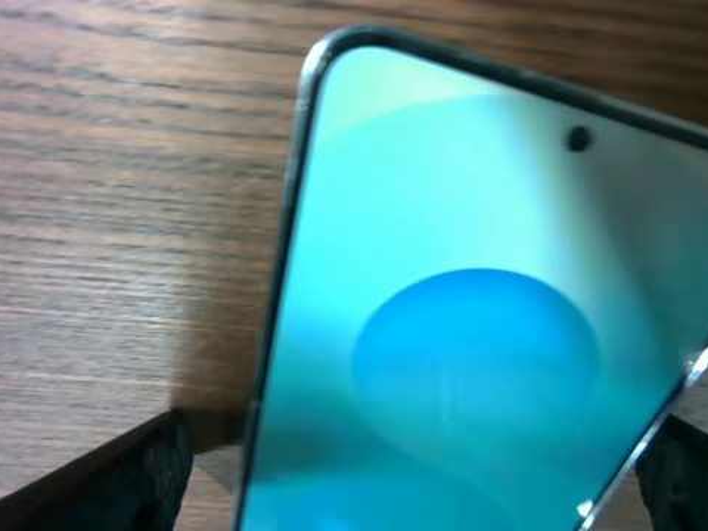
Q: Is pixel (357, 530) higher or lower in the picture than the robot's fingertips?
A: Lower.
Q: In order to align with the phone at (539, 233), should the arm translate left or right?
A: Right.
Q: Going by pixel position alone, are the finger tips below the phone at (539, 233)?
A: Yes.
